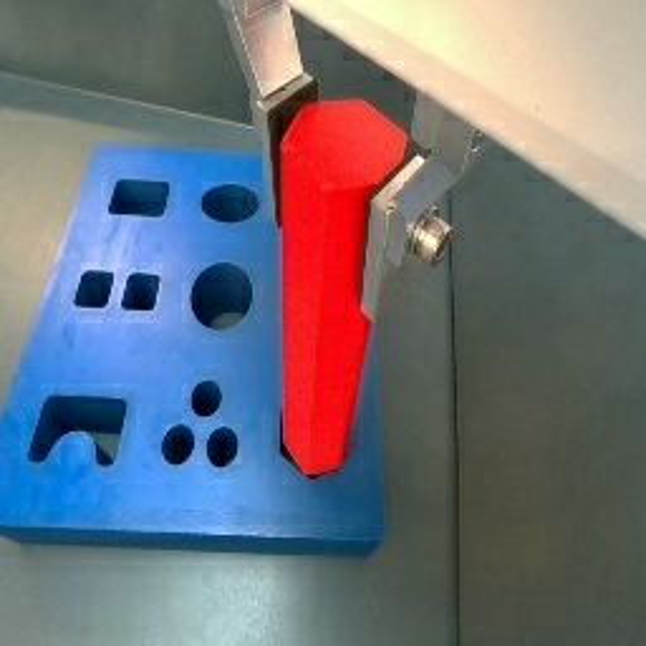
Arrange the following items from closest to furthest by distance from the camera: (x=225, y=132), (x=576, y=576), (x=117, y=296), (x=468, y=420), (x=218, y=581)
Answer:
(x=576, y=576) → (x=218, y=581) → (x=117, y=296) → (x=468, y=420) → (x=225, y=132)

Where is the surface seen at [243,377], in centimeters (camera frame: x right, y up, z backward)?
(-4.7, -2.6, -25.5)

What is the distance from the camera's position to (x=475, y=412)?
0.951 ft

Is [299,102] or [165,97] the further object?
[165,97]

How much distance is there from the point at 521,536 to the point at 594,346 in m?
0.100

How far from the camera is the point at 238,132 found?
421 mm

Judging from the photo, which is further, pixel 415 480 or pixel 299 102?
pixel 415 480

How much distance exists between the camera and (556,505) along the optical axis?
229 mm

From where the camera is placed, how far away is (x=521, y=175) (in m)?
0.334

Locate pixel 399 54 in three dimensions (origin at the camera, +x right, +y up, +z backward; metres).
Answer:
(0.018, 0.042, -0.081)

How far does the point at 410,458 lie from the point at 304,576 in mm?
99

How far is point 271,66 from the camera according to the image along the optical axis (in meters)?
0.121

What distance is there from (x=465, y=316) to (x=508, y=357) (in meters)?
0.050

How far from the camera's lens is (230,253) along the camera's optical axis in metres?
0.294

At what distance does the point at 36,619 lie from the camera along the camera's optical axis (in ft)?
0.777

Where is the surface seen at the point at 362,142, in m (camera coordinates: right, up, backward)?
(0.015, 0.042, -0.123)

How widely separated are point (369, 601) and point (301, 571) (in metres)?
0.046

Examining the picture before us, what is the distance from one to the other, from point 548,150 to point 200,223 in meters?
0.271

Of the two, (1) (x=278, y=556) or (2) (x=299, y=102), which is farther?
(1) (x=278, y=556)

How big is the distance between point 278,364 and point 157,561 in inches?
4.87

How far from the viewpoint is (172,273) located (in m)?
0.284

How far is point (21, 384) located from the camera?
24.3 centimetres

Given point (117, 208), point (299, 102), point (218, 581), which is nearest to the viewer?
point (299, 102)
